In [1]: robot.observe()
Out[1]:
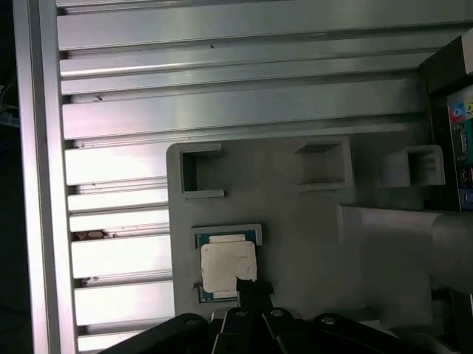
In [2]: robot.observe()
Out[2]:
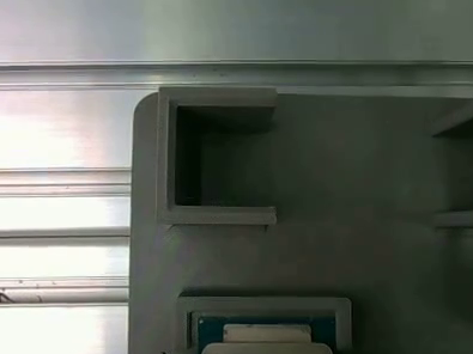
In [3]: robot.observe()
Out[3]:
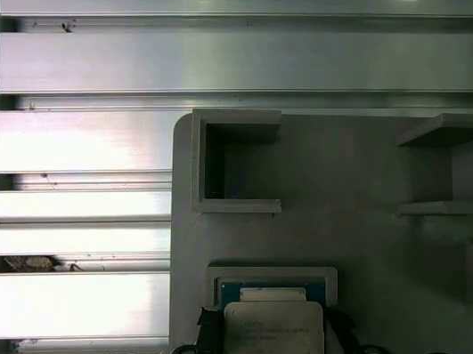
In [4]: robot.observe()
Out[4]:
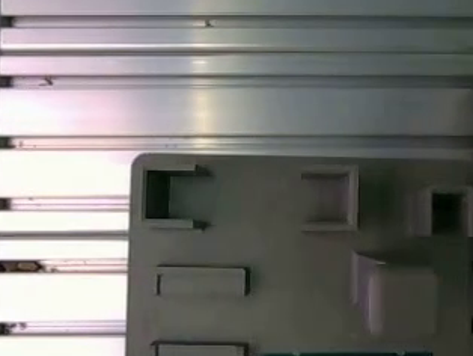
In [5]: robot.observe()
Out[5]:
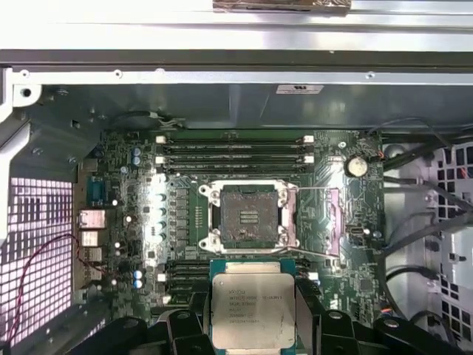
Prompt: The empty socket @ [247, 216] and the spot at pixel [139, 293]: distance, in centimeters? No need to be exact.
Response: 14 centimeters

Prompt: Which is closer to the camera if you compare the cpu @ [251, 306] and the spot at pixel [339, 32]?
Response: the cpu @ [251, 306]

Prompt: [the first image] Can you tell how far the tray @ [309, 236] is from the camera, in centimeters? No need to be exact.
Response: 25 centimeters

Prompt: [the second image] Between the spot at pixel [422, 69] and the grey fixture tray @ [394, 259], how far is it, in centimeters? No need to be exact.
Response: 7 centimeters

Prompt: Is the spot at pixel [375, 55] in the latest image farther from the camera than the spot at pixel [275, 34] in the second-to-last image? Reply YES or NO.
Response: NO

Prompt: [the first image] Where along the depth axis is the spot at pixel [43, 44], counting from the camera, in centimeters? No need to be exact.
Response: 25 centimeters

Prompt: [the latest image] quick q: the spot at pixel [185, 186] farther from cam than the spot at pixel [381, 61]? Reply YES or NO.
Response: YES

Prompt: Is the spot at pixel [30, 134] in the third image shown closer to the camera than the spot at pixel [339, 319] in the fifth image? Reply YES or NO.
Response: NO

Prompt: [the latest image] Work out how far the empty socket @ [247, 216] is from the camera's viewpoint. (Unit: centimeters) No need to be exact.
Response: 30 centimeters

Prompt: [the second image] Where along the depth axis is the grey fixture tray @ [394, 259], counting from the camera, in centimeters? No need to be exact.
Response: 17 centimeters

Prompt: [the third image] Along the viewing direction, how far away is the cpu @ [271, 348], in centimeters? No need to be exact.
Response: 15 centimeters

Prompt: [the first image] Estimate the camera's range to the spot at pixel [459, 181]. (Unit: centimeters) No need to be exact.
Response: 24 centimeters

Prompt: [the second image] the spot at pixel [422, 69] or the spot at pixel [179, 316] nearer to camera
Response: the spot at pixel [179, 316]

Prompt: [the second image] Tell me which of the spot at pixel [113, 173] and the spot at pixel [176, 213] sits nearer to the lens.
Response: the spot at pixel [176, 213]

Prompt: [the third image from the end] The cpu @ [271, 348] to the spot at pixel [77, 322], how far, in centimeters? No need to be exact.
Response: 9 centimeters

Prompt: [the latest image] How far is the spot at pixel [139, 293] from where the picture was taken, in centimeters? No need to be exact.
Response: 30 centimeters

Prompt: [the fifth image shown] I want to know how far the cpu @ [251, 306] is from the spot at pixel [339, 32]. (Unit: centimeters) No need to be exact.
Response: 33 centimeters

